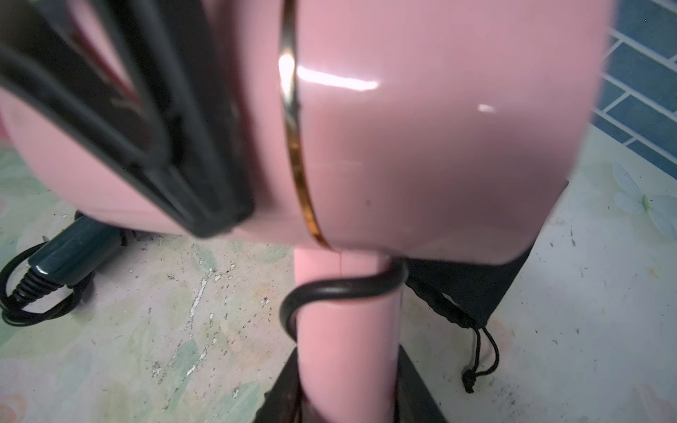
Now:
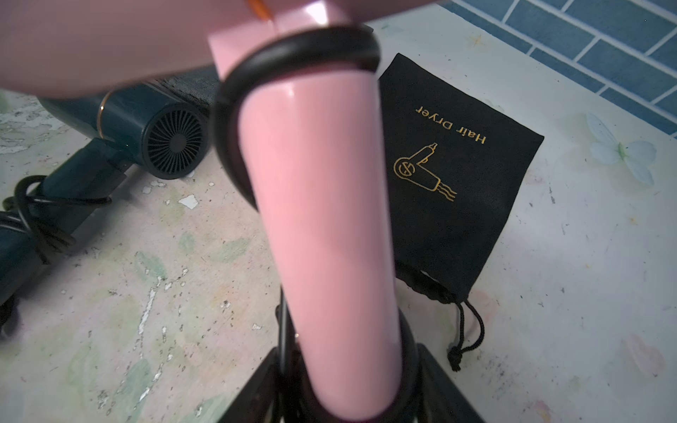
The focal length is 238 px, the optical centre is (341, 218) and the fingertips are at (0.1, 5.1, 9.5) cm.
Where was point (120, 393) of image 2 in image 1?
[170, 366]
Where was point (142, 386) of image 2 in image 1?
[189, 363]
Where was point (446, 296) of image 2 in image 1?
[465, 321]
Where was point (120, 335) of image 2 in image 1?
[174, 315]
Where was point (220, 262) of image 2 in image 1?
[263, 262]
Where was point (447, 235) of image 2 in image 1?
[470, 264]
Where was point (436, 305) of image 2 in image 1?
[455, 328]
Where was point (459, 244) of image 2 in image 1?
[480, 273]
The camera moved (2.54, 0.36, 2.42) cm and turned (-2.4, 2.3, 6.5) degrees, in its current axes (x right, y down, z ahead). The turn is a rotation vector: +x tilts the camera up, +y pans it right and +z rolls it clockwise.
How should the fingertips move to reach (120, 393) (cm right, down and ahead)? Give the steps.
In image 1: (170, 366)
Lens distortion: small
Without the rotation = (170, 366) rotated by (2.4, -2.3, -6.5) degrees = (178, 375)
Disparity in x = 178 - 120 = 58 px
Pixels from centre = 178 - 341 = -163 px
Depth = (focal length · move right - pixels from centre · move ahead) / disparity = (238 · 2.54 - (-163) · 2.42) / 58 = (604.52 - (-394.46)) / 58 = 998.98 / 58 = 17.2 cm
Right of the camera ≈ -16.1 cm
Down from the camera ≈ 11.8 cm
From the fingertips = (right, down, depth) - fingertips = (-16.1, 11.8, 17.2) - (0.1, 5.1, 9.5) = (-16.2, 6.7, 7.7) cm
Between the fingers? no
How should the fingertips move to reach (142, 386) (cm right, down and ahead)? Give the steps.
In image 1: (189, 363)
Lens distortion: small
Without the rotation = (189, 363) rotated by (2.4, -2.3, -6.5) degrees = (196, 370)
Disparity in x = 196 - 142 = 54 px
Pixels from centre = 196 - 341 = -145 px
Depth = (focal length · move right - pixels from centre · move ahead) / disparity = (238 · 2.54 - (-145) · 2.42) / 54 = (604.52 - (-350.9)) / 54 = 955.42 / 54 = 17.7 cm
Right of the camera ≈ -14.9 cm
Down from the camera ≈ 11.7 cm
From the fingertips = (right, down, depth) - fingertips = (-14.9, 11.7, 17.7) - (0.1, 5.1, 9.5) = (-15.0, 6.6, 8.2) cm
Between the fingers? no
